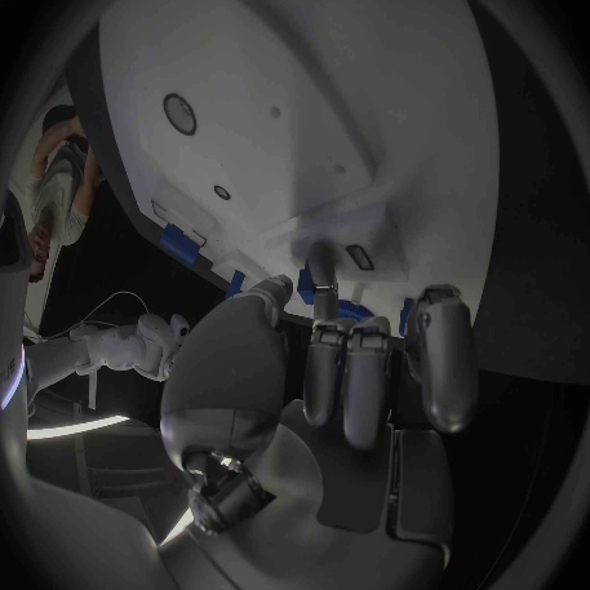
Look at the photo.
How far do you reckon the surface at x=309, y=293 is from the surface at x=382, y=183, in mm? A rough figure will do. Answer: 77 mm
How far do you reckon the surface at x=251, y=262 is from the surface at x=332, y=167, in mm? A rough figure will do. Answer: 176 mm
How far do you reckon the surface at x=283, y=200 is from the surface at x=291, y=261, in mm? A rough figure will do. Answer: 66 mm
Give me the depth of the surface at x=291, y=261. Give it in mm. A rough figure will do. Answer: 157 mm
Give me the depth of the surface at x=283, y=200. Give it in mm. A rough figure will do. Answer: 93 mm
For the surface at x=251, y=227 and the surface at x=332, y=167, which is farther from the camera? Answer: The surface at x=251, y=227
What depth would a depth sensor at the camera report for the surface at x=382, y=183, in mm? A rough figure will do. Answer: 67 mm
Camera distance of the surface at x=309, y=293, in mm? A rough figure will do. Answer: 126 mm
